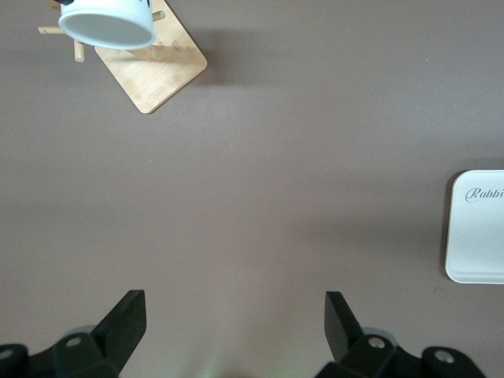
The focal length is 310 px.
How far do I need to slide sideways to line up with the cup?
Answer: 5.6 in to the left
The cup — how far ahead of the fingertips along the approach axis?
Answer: 6.7 in
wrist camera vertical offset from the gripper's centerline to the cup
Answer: 8.8 in up
